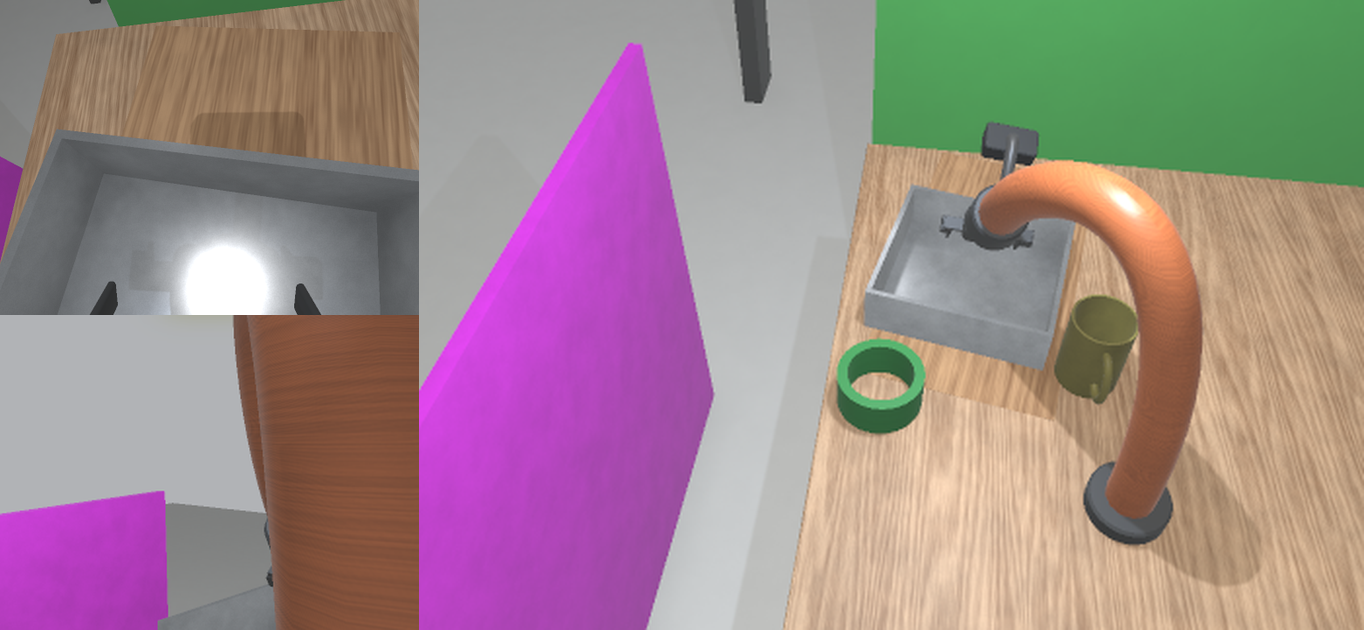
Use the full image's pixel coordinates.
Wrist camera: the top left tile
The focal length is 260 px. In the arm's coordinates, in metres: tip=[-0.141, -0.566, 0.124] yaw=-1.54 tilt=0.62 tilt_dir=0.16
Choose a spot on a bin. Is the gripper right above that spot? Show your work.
Bin: pixel (227, 266)
Spot straight below the gripper: (213, 290)
Gap right in the picture ≈ 0.011 m
Gap up in the picture ≈ 0.017 m
Picture right, in the arm's axes = (cos(yaw), sin(yaw)) = (cos(-1.54), sin(-1.54)) = (0.031, -1.000)
Picture up, in the arm's axes = (-sin(yaw), cos(yaw)) = (1.000, 0.031)
Move = gap right · picture right + gap up · picture up = 0.011 · (0.031, -1.000) + 0.017 · (1.000, 0.031) = (0.017, -0.010) m
New position = tip + move = (-0.141, -0.566) + (0.017, -0.010) = (-0.124, -0.576) m
Distance to move = √(0.017² + (-0.010)²) = 0.01972 m
Lined up (within 0.02 m)? 0.01972 < 0.02, so yes
